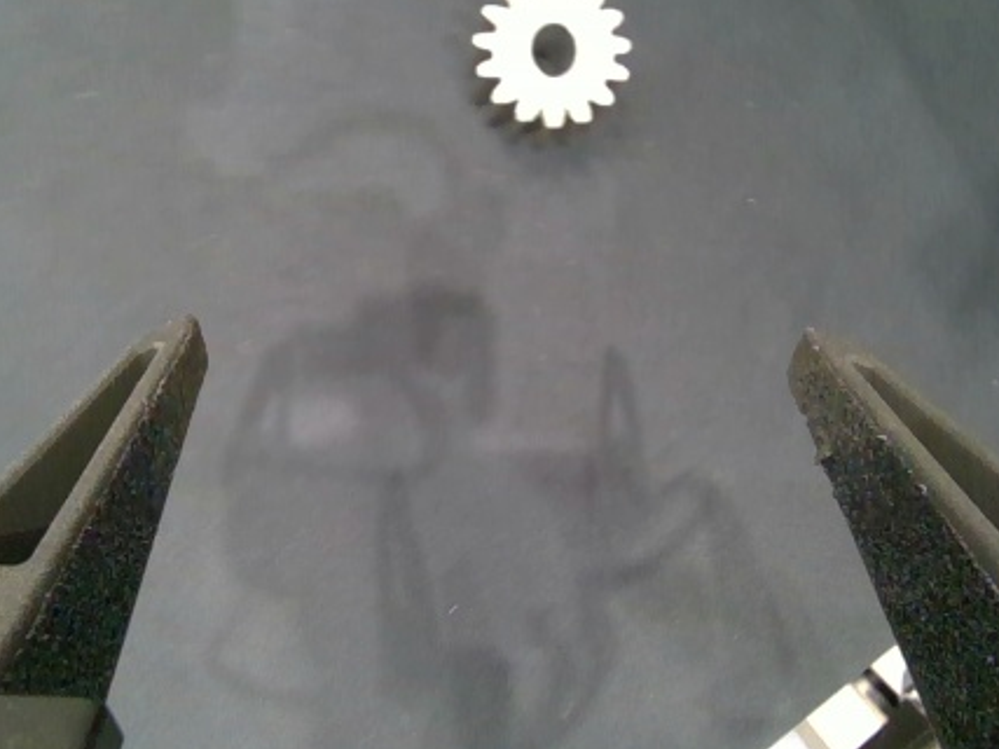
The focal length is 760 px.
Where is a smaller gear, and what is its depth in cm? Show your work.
Position in the image: (553, 5)
Edge pixels: (485, 50), (628, 50)
Apparent size = 628 - 485 = 143 px
Actual size ~ 4.1 cm
Depth = focal length * actual size / apparent size = 760 * 4.1 / 143 = 21.8 cm
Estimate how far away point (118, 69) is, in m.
0.22
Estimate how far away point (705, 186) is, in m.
0.24
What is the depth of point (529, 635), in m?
0.25
